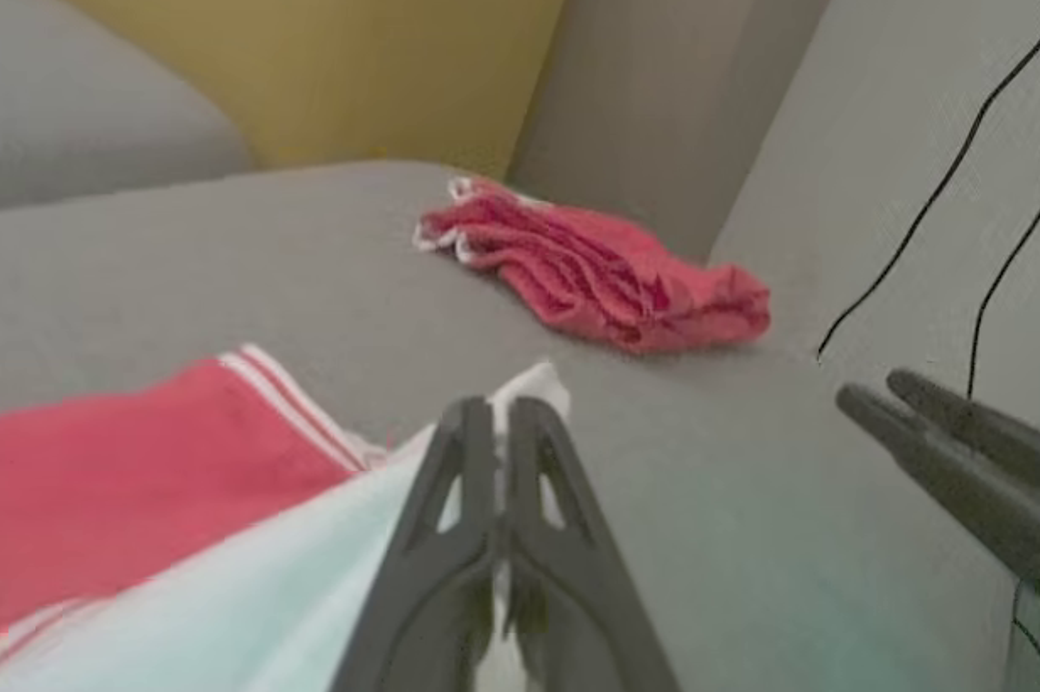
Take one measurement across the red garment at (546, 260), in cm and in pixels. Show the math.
Actual size: about 21.8 cm
Opposite edges: (421, 222), (766, 329)
Size in the image = sqrt((766 - 421)^2 + (329 - 222)^2) = 361 px
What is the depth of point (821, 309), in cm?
108.7
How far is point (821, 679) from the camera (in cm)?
30.4
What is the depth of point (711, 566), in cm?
32.8
